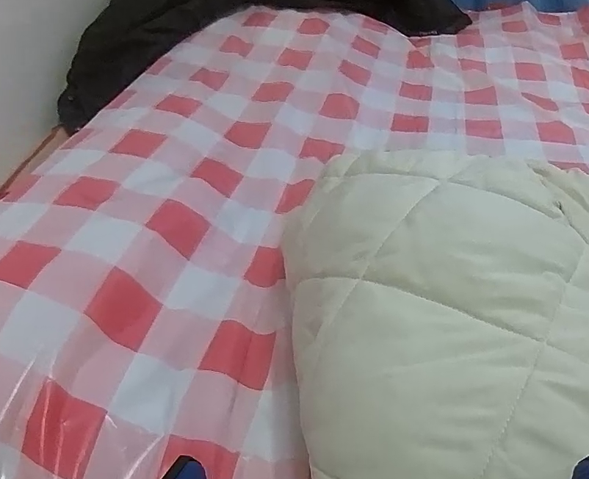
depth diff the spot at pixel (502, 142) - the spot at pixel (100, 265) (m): 0.226
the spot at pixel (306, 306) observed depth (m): 0.253
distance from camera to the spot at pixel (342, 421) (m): 0.173
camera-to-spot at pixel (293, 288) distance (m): 0.326
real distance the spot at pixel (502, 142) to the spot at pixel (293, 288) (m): 0.422
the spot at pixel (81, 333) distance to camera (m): 0.307
